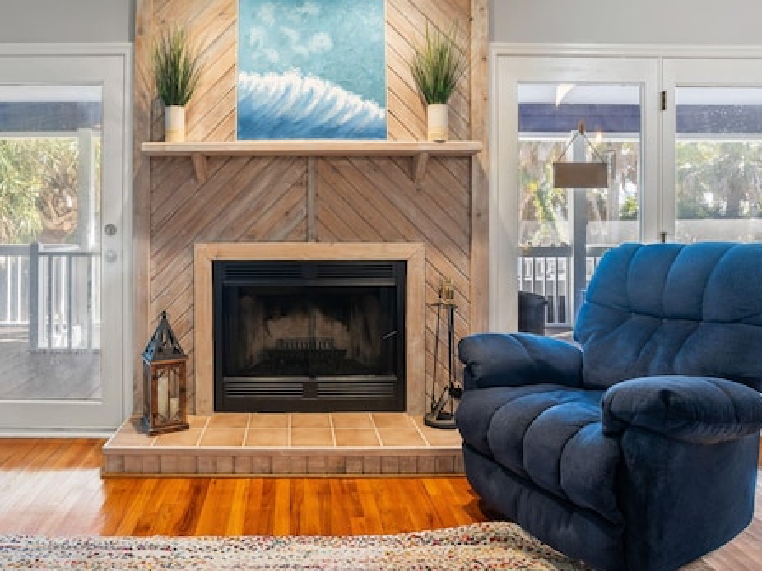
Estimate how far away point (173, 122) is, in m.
2.963
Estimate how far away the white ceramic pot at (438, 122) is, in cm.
293.9
